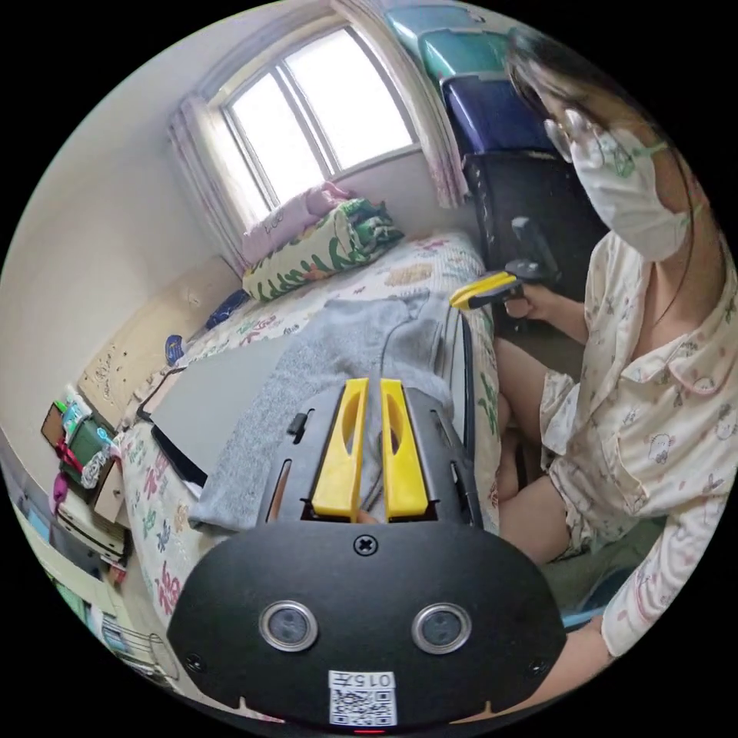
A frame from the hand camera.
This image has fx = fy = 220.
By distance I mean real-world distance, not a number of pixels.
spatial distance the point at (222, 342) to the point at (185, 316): 1.50 m
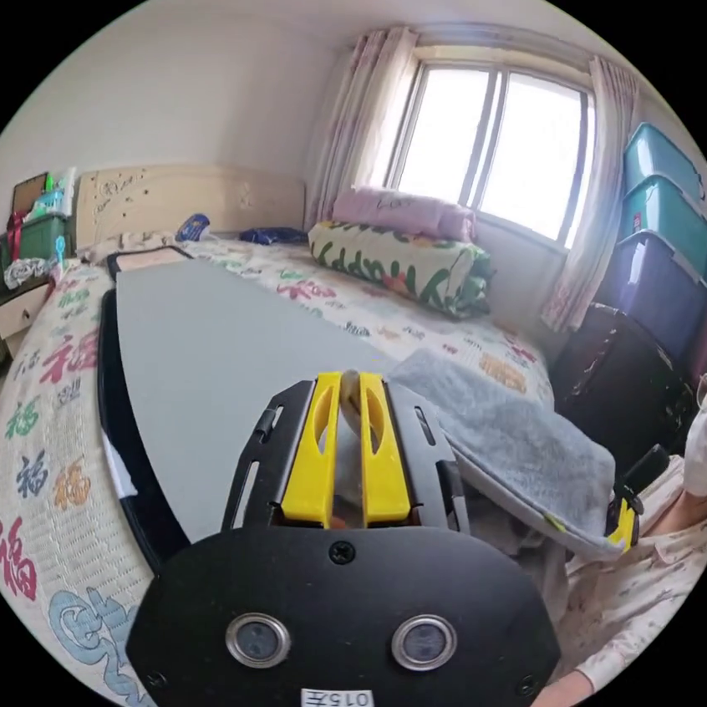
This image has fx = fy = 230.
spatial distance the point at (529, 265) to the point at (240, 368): 1.98 m
